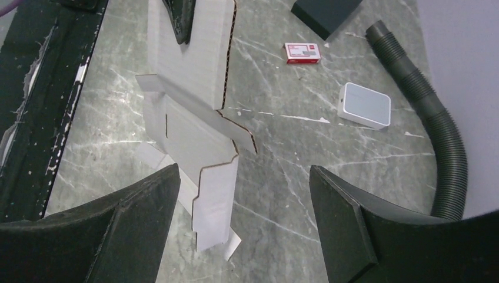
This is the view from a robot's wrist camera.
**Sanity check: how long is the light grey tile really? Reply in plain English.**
around 0.113 meters

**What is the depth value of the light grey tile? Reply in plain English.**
Somewhere near 0.499 meters.

